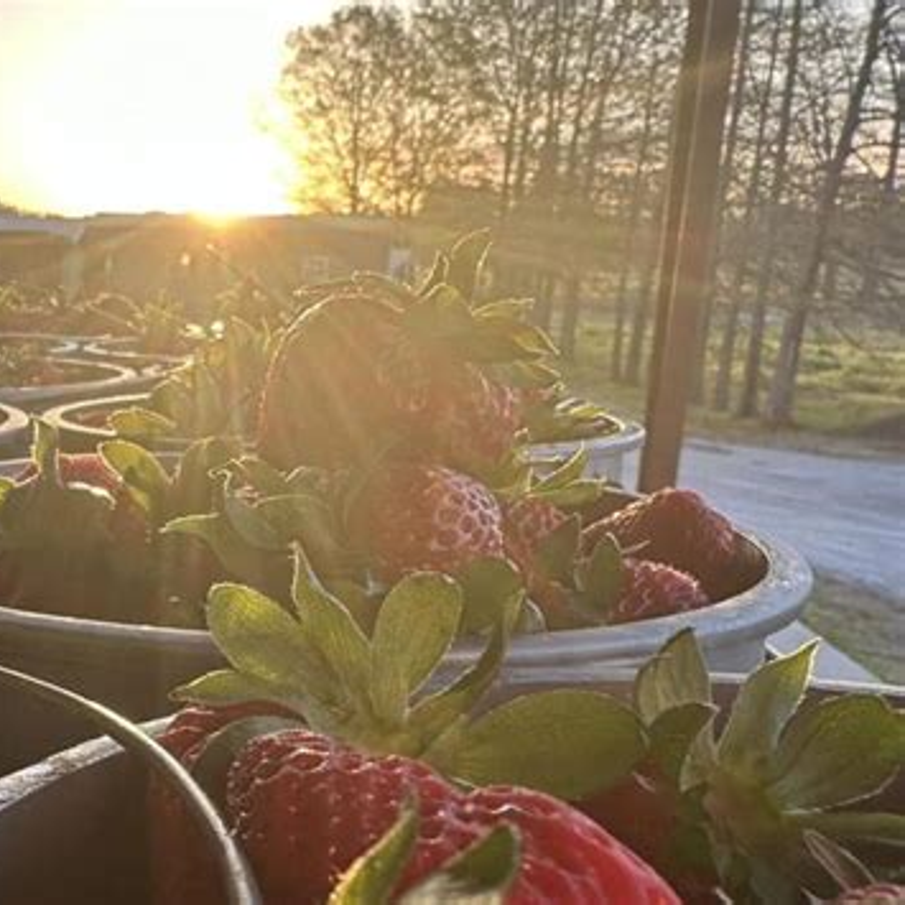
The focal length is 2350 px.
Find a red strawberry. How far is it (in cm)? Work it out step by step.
Position in the image: (681, 539)
Opposite edges: (613, 513), (755, 567)
Size in the image = √((755 - 613)² + (567 - 513)²) = 152 px
True size ≈ 3.8 cm
Depth = focal length · true size / size in the image = 2350 · 3.8 / 152 = 58.8 cm
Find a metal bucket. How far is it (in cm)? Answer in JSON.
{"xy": [189, 653], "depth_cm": 46.6}
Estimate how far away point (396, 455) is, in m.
0.518
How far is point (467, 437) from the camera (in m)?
0.520
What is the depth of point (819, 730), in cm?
38.3
